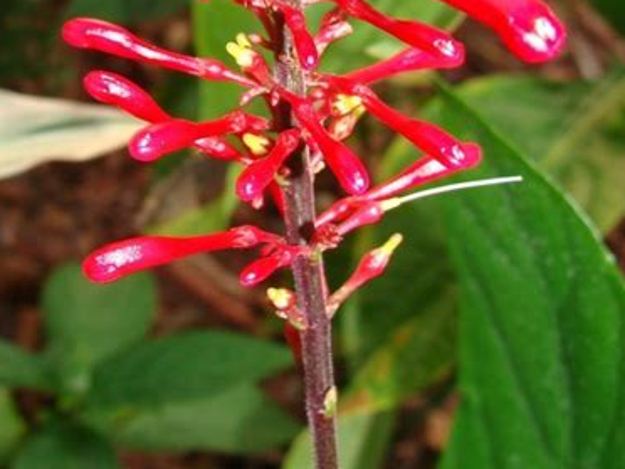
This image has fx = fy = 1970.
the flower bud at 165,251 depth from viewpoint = 16.5 centimeters.
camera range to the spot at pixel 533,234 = 19.9 centimeters.
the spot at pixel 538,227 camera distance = 19.7 centimeters.
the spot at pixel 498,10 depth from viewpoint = 15.2 centimeters.
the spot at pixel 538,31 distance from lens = 14.9 centimeters.
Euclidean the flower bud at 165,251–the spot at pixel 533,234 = 4.9 centimeters.
